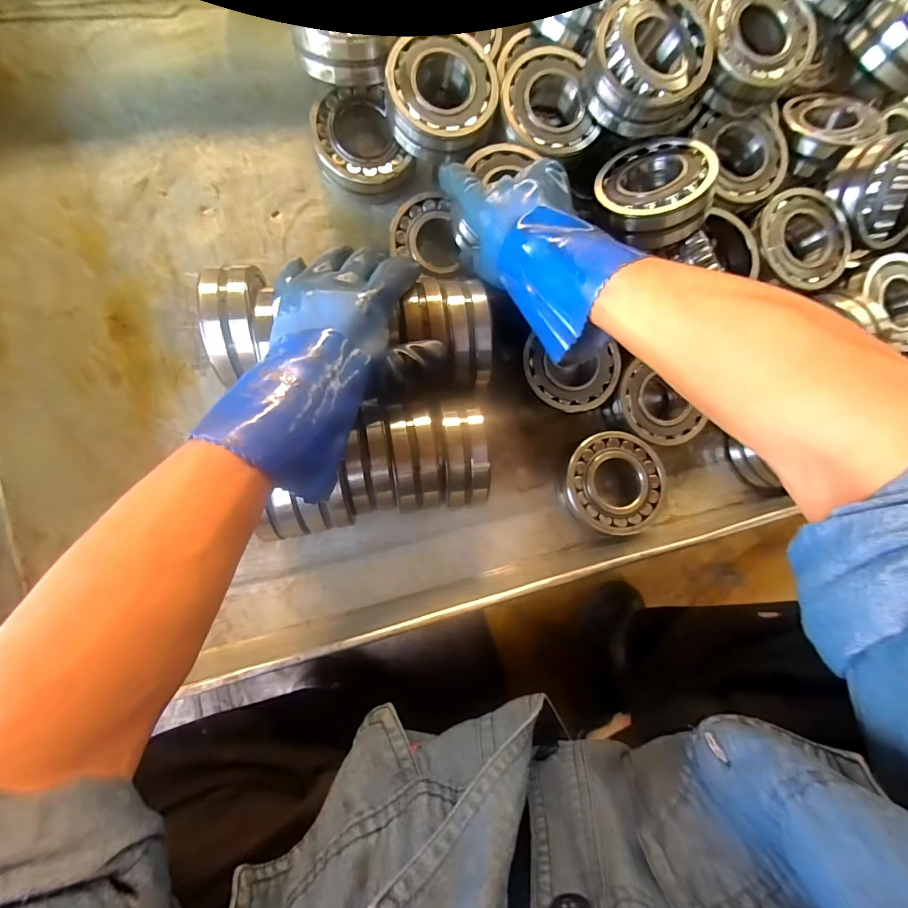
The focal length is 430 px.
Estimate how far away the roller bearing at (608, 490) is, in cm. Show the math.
Edges: (614, 430), (614, 537)
Actual size ≈ 12.4 cm
Size in the image = 537 − 430 = 107 px
Depth = focal length × actual size ÷ size in the image = 430 × 12.4 ÷ 107 = 49.8 cm
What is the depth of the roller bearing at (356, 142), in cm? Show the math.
Edges: (370, 88), (370, 196)
Actual size ≈ 12.1 cm
Size in the image = 196 − 88 = 108 px
Depth = focal length × actual size ÷ size in the image = 430 × 12.1 ÷ 108 = 48.2 cm
